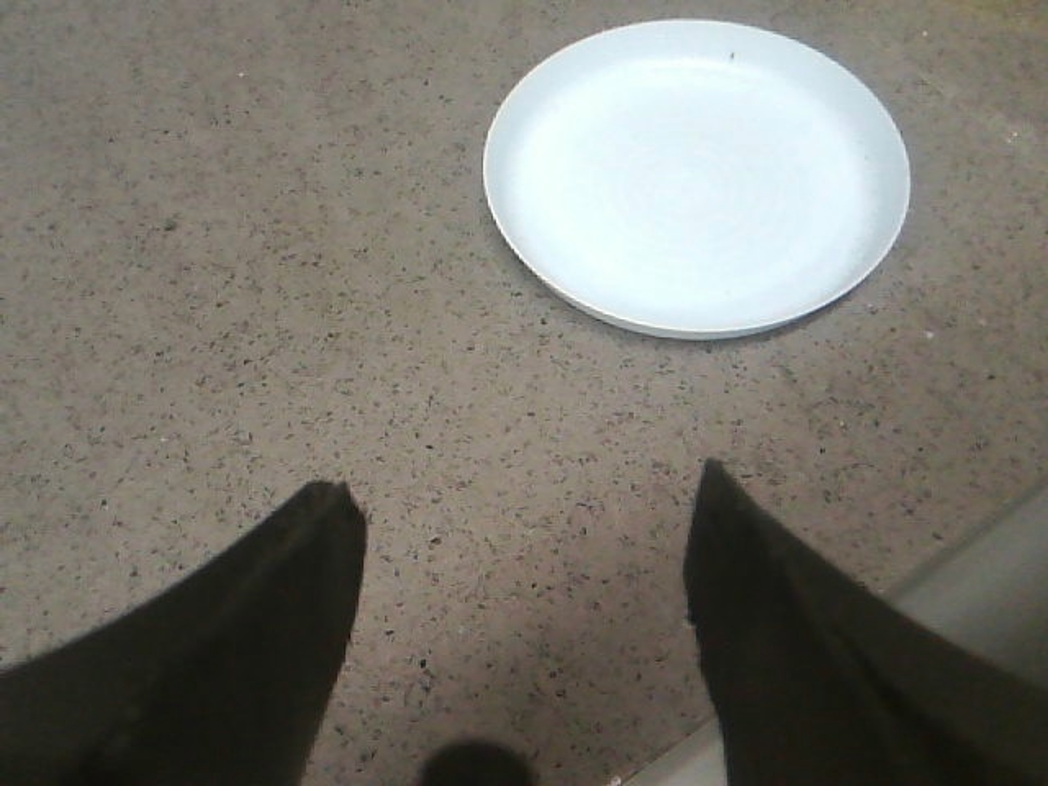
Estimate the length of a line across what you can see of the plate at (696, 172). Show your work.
Physical size: about 18.2 cm
Edges: (483, 180), (909, 180)
Apparent size = 909 - 483 = 426 px
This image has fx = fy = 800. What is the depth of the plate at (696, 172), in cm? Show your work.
Distance from the camera = focal length * physical size / apparent size = 800 * 18.2 / 426 = 34.2 cm
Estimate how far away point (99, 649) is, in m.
0.072
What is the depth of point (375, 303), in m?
0.347
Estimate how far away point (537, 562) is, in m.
0.285
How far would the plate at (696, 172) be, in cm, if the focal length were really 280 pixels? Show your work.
Distance from the camera = focal length * physical size / apparent size = 280 * 18.2 / 426 = 12.0 cm
